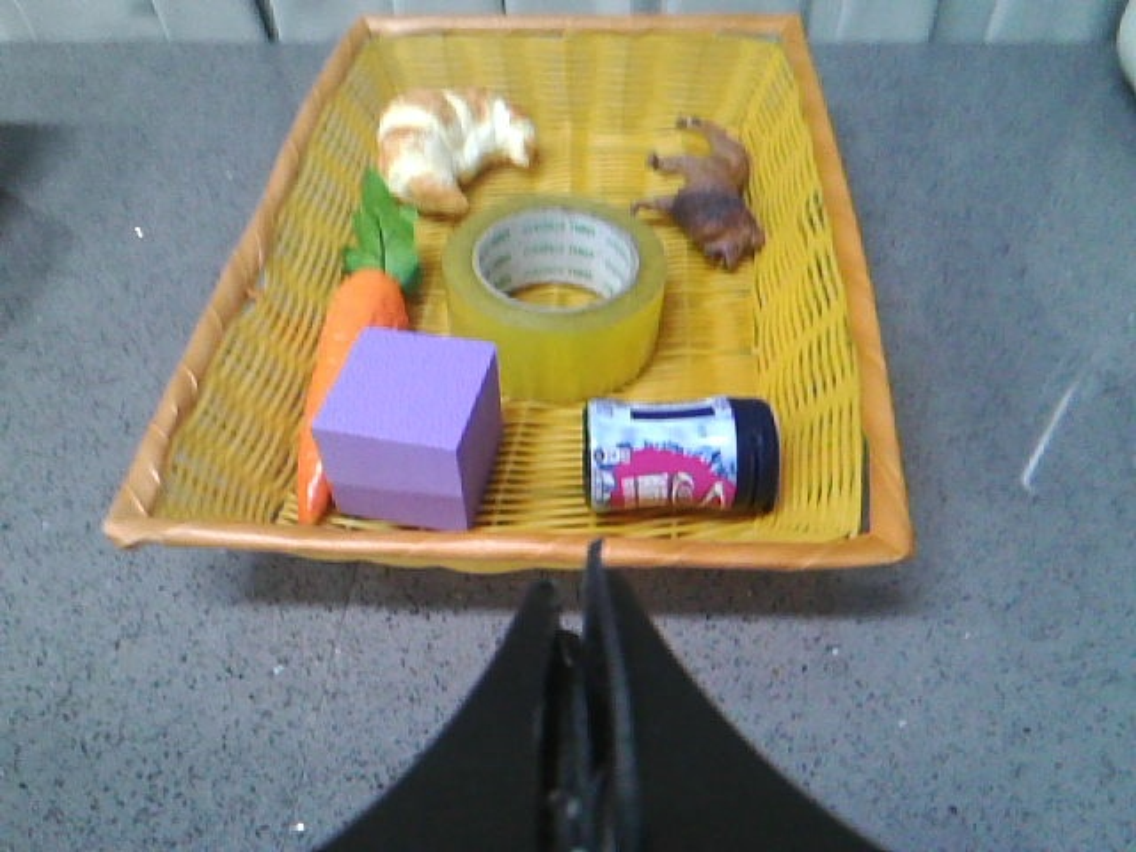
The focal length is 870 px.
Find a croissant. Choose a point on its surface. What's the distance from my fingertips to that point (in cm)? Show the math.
Where the fingertips would meet: at (585, 645), depth ≈ 11.7 cm
Croissant: at (439, 134), depth ≈ 50.8 cm
Ahead = object depth - fingertip depth = 50.8 - 11.7 = 39.1 cm
Right of the fingertips ≈ -7.4 cm
Down from the fingertips ≈ -18.9 cm
Straight-line distance = sqrt(ahead^2 + right^2 + down^2) = sqrt(39.1^2 + (-7.4)^2 + (-18.9)^2) = 44.1 cm
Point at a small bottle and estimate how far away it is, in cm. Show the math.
Position in the image: (703, 453)
Edge pixels: (584, 453), (779, 455)
Size in the image = sqrt((779 - 584)^2 + (455 - 453)^2) = 195 px
Real size ≈ 7.9 cm
Distance from the camera = focal length * real size / size in the image = 870 * 7.9 / 195 = 35.2 cm
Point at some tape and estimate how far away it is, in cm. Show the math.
Position in the image: (558, 354)
Edge pixels: (448, 299), (661, 299)
Size in the image = 661 - 448 = 213 px
Real size ≈ 10.0 cm
Distance from the camera = focal length * real size / size in the image = 870 * 10.0 / 213 = 40.8 cm
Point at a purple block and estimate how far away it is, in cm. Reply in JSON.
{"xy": [409, 421], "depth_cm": 34.1}
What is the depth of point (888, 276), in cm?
49.9
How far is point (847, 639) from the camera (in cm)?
35.1
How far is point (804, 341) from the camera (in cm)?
40.9
